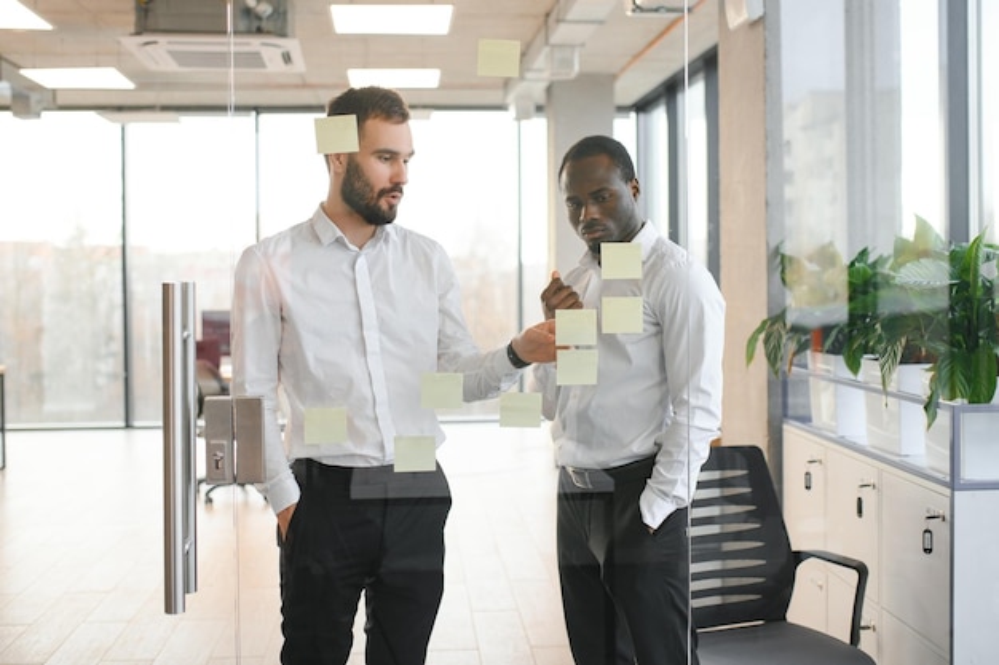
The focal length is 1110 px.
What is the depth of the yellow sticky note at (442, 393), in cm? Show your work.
Edge pixels: (420, 391), (463, 391)
Real size ≈ 9.6 cm
Size in pixels = 463 - 420 = 43 px
Distance = focal length × real size / size in pixels = 1110 × 9.6 / 43 = 247.8 cm
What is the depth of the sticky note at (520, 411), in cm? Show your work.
Edge pixels: (499, 409), (541, 409)
Real size ≈ 9.8 cm
Size in pixels = 541 - 499 = 42 px
Distance = focal length × real size / size in pixels = 1110 × 9.8 / 42 = 259.0 cm
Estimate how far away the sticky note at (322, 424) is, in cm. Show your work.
Edge pixels: (303, 426), (347, 426)
Real size ≈ 9.7 cm
Size in pixels = 347 - 303 = 44 px
Distance = focal length × real size / size in pixels = 1110 × 9.7 / 44 = 244.7 cm
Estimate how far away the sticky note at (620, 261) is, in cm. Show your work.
Edge pixels: (600, 261), (642, 261)
Real size ≈ 9.8 cm
Size in pixels = 642 - 600 = 42 px
Distance = focal length × real size / size in pixels = 1110 × 9.8 / 42 = 259.0 cm
